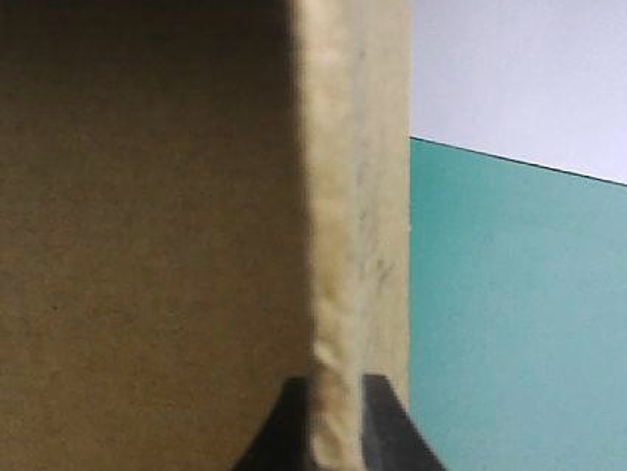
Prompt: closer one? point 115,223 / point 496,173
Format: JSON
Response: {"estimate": "point 115,223"}

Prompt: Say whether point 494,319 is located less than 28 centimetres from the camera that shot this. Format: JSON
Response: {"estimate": false}

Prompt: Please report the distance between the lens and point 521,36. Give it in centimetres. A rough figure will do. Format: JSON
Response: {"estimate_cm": 65}

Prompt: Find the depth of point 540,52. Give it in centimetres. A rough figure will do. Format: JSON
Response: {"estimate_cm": 64}

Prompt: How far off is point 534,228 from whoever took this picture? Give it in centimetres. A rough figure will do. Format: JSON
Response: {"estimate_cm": 54}

